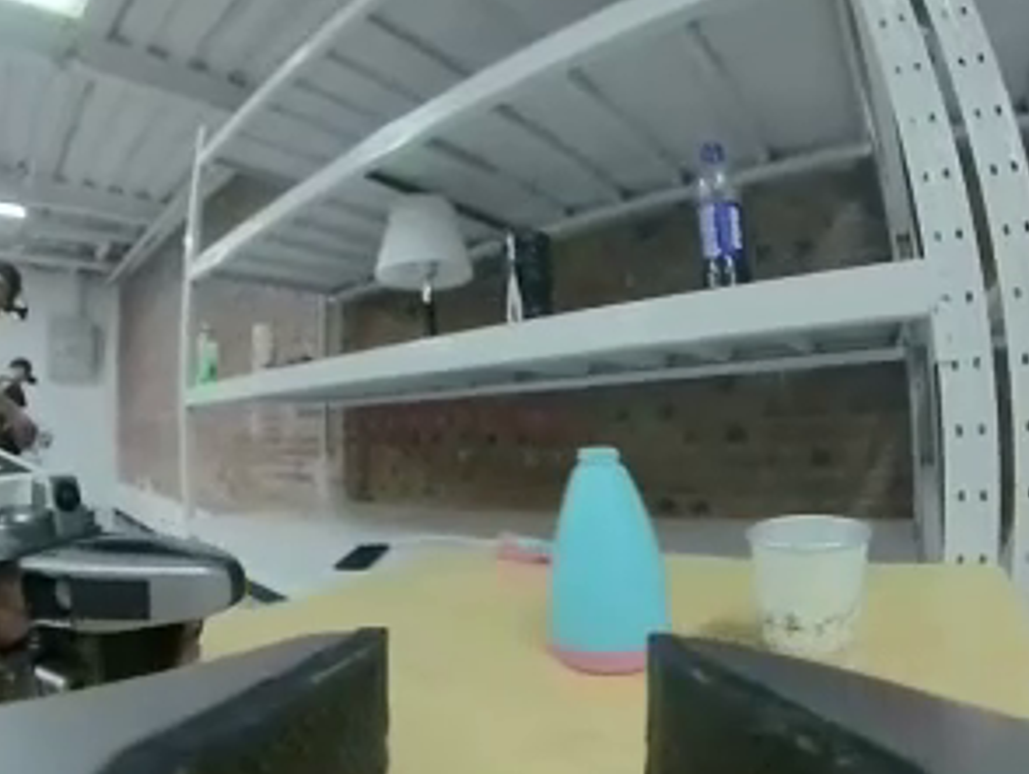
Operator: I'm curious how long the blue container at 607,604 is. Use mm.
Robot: Approximately 144 mm
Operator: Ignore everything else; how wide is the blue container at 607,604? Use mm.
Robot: Approximately 70 mm
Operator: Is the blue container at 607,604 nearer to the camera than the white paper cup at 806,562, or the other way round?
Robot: The white paper cup
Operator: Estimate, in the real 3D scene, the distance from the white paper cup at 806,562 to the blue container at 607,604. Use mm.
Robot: Approximately 123 mm
